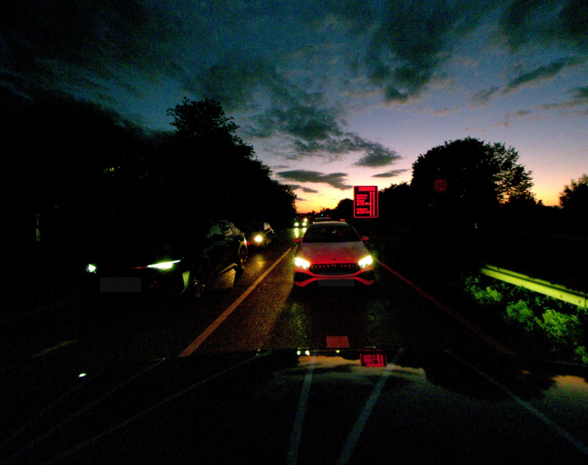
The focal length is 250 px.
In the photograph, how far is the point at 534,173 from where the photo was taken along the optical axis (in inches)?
1000

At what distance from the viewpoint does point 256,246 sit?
1272 centimetres

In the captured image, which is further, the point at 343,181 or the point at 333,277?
the point at 343,181

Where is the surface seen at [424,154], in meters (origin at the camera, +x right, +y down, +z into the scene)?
(19.38, -11.41, 35.45)

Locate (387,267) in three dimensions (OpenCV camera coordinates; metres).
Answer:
(3.07, 1.15, 8.13)

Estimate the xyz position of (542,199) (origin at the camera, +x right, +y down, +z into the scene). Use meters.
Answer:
(60.76, -8.01, 56.47)

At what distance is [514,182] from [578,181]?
28.4 feet

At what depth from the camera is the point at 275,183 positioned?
206 feet

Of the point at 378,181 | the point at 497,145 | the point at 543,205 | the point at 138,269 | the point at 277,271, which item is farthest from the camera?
the point at 543,205

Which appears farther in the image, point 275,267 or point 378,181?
point 378,181

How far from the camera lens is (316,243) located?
316 inches

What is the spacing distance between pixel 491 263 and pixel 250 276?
239 inches

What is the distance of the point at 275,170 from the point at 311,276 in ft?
194

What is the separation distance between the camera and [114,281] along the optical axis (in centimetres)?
438

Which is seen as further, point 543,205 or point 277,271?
point 543,205

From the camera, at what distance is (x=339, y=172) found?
25.3 meters

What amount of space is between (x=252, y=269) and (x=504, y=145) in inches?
1328

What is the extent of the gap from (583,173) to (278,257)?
37.7m

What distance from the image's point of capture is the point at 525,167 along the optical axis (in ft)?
88.9

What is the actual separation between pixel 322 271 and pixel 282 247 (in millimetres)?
10673

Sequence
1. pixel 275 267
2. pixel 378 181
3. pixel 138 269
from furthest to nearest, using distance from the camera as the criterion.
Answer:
pixel 378 181 → pixel 275 267 → pixel 138 269

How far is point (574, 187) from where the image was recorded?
26383 millimetres

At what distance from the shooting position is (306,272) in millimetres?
5139
